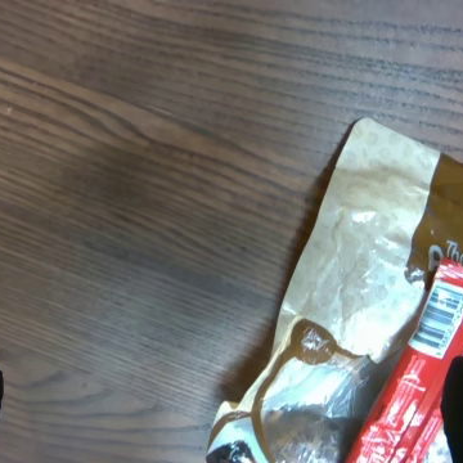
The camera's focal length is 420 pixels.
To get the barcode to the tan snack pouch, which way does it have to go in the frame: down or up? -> Up
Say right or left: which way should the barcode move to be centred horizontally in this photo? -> Left
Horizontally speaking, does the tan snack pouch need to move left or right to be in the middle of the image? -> Left
